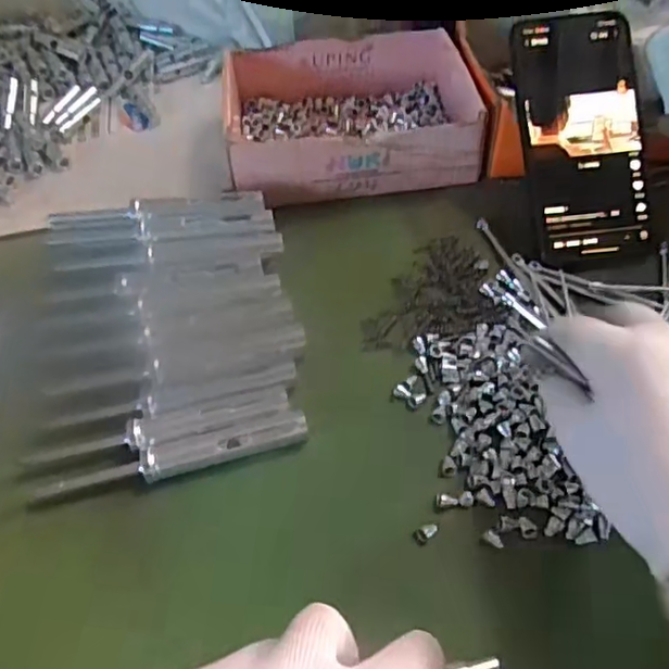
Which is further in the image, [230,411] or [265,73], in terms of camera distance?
[265,73]

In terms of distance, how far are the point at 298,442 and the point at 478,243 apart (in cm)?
18.3

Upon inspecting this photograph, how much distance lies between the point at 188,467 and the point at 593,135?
323 millimetres

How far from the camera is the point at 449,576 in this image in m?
0.32

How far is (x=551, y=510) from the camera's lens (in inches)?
12.76

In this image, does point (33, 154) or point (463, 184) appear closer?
point (463, 184)

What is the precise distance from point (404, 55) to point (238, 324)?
0.29m

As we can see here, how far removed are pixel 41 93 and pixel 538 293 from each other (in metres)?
0.45

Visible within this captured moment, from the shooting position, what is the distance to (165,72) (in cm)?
59.3

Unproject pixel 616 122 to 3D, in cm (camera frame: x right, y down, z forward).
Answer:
(18.1, -13.7, 42.5)

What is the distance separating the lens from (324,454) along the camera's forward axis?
355 millimetres

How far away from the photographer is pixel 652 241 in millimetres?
426

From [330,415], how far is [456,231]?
0.16 meters

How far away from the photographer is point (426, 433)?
14.13 inches

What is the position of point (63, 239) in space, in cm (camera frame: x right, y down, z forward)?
(-18.1, -6.3, 44.0)

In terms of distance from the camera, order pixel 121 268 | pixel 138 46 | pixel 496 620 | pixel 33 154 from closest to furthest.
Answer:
pixel 496 620 → pixel 121 268 → pixel 33 154 → pixel 138 46

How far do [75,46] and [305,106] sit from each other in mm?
236

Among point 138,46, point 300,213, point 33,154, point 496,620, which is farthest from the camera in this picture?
point 138,46

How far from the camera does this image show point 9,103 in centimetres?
56.8

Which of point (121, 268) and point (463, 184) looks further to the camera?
point (463, 184)

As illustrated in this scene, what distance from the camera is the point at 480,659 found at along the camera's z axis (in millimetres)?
283

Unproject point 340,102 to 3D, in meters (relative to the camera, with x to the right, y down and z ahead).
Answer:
(0.005, -0.191, 0.545)

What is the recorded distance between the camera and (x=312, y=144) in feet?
1.44
